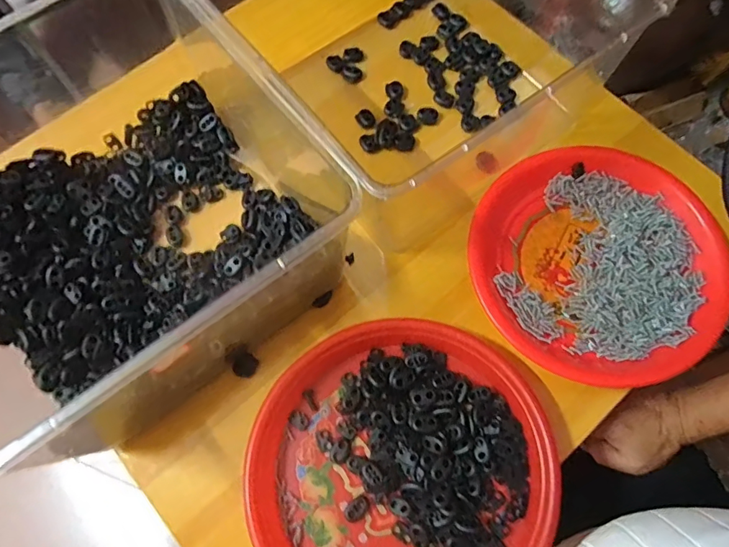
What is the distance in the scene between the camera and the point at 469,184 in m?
0.480

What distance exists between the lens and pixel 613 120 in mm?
505

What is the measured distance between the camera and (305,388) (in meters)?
0.399

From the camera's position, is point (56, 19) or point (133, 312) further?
point (56, 19)

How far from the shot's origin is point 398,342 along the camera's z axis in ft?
1.347

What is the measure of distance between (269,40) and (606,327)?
46.0 centimetres

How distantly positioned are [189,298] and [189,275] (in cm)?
3.2

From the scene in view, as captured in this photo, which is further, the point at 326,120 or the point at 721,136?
the point at 721,136

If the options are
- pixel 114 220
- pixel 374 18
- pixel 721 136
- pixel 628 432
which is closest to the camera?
pixel 628 432

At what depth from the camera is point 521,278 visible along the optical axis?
1.417ft

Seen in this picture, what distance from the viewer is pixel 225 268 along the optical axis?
42.9 centimetres

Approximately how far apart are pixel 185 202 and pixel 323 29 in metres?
0.257

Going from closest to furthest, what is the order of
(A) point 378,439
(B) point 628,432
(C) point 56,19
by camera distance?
(A) point 378,439 → (B) point 628,432 → (C) point 56,19

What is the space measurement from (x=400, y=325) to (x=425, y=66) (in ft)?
0.992

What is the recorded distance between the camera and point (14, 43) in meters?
1.157

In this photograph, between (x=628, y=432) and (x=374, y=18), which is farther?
(x=374, y=18)

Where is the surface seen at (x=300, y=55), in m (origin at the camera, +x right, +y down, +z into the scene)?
(-0.067, -0.234, 0.546)

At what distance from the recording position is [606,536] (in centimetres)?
26.9

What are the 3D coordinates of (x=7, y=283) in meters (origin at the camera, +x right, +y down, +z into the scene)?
(-0.295, 0.010, 0.418)

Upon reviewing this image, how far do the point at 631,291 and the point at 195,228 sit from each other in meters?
0.415

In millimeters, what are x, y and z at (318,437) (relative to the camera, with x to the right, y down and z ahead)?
(-37, 138, 388)

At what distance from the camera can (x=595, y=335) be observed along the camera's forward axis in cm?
40.4

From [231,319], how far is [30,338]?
167 millimetres
